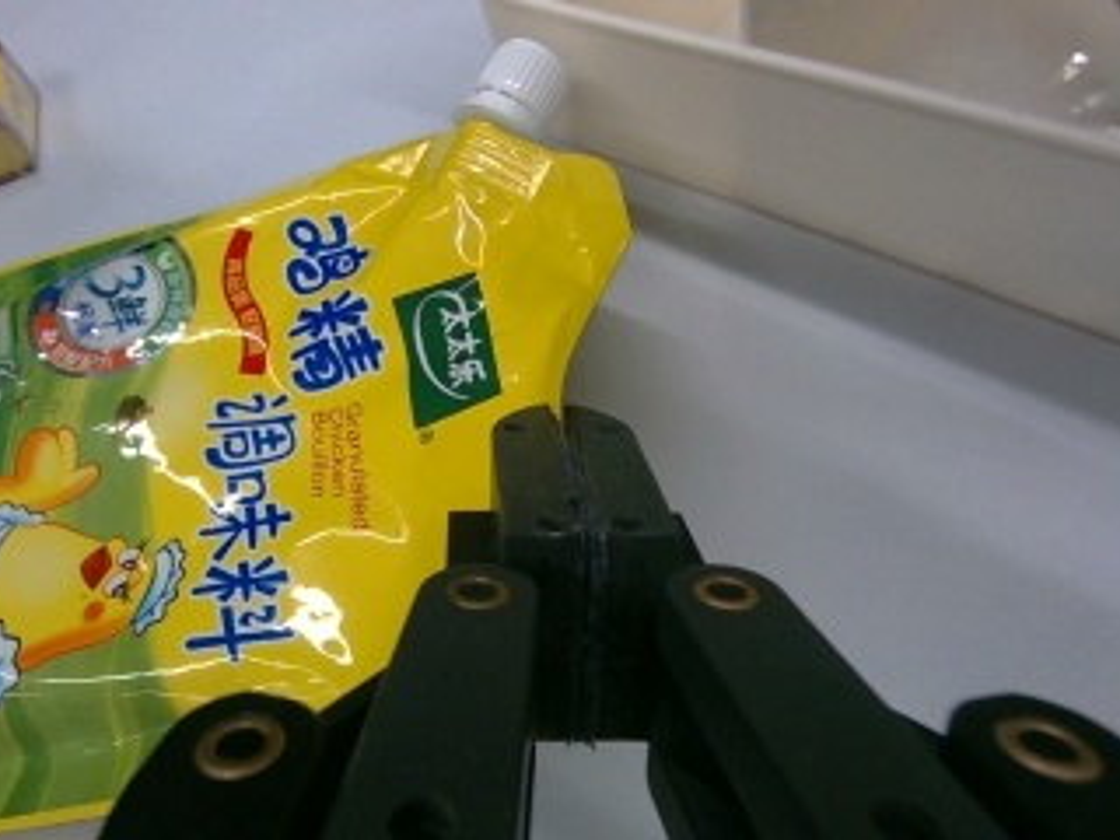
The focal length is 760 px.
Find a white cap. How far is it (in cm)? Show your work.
Position in the image: (519, 96)
Edges: (482, 76), (559, 108)
Span in pixels = sqrt((559 - 482)^2 + (108 - 76)^2) = 83 px
Real span: about 2.0 cm
Depth = focal length * real span / span in pixels = 760 * 2.0 / 83 = 18.3 cm
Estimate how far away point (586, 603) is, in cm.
8.1
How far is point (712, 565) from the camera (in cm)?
7.7
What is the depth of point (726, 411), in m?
0.16
